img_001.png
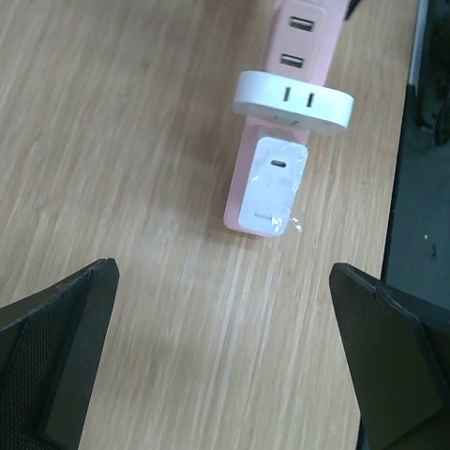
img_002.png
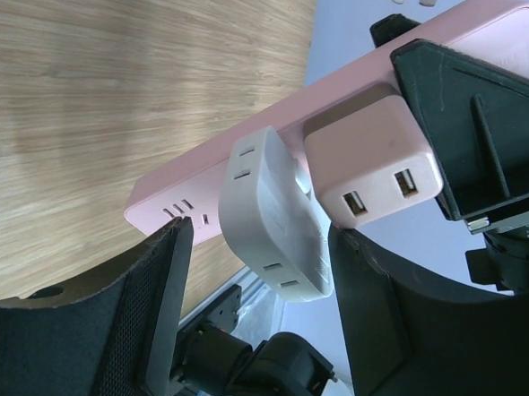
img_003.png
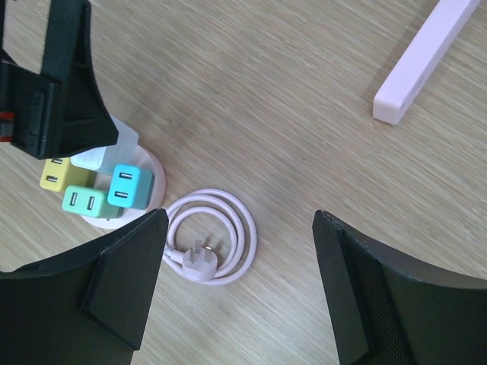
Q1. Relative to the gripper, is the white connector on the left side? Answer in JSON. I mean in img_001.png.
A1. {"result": false}

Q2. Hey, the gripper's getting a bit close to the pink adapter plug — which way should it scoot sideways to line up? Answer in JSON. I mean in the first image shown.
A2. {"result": "right"}

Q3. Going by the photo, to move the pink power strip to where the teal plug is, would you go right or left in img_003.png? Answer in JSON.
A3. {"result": "left"}

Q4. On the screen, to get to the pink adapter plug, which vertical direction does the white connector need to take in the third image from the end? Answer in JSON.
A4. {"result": "up"}

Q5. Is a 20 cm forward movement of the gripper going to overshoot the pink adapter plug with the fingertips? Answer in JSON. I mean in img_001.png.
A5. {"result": true}

